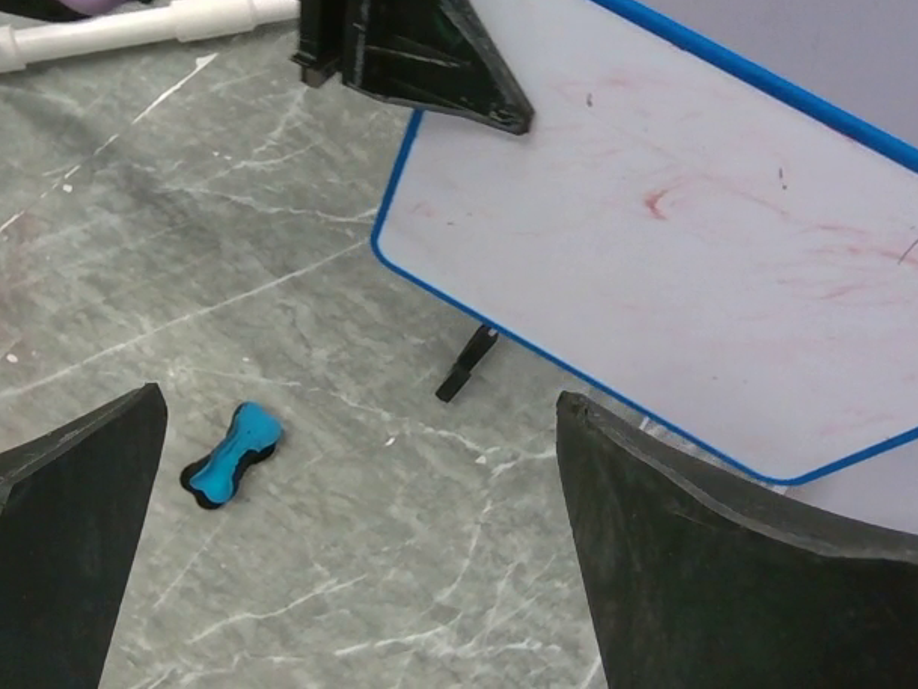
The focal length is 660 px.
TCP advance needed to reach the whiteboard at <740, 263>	5 in
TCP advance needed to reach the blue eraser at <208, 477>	5 in
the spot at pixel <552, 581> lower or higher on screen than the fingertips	lower
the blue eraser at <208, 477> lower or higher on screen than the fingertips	lower
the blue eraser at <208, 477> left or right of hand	left
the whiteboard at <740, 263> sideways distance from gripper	7 in right
